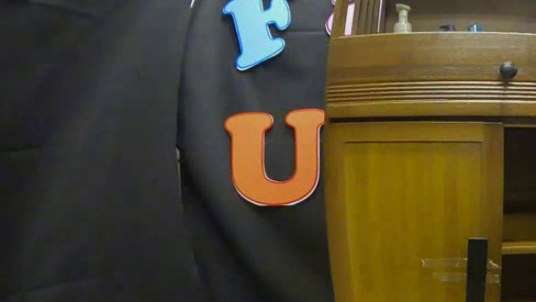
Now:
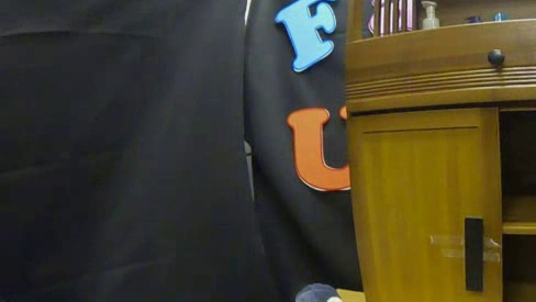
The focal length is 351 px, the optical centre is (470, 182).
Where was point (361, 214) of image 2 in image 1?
[337, 233]
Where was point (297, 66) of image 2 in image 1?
[240, 64]
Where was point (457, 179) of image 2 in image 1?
[455, 197]
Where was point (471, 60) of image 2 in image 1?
[479, 71]
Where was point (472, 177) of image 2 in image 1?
[472, 194]
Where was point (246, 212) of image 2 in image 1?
[178, 228]
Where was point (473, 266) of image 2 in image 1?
[474, 289]
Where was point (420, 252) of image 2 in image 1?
[407, 276]
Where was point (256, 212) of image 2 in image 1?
[188, 228]
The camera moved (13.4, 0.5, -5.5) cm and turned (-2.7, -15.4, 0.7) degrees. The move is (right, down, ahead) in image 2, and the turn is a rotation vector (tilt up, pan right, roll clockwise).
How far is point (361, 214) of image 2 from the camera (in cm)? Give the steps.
Match in image 1: (337, 233)
Lens distortion: too large to triangulate
Depth ≈ 59.0 cm
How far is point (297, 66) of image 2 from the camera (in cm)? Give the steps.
Match in image 1: (240, 64)
Lens distortion: too large to triangulate
Depth ≈ 96.8 cm
